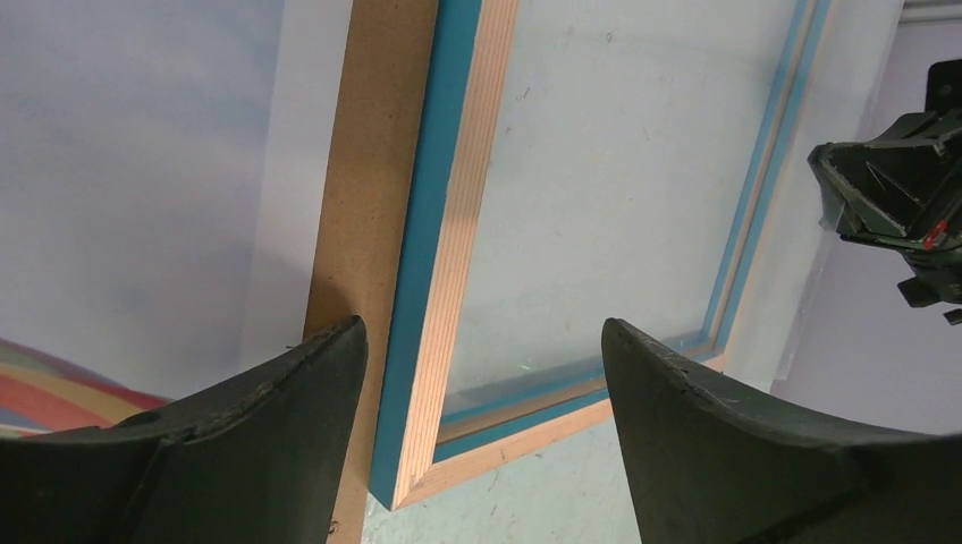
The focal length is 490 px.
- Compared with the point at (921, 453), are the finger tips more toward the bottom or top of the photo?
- top
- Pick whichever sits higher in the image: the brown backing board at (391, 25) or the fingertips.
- the brown backing board at (391, 25)
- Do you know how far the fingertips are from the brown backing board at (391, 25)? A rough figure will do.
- ~9 centimeters
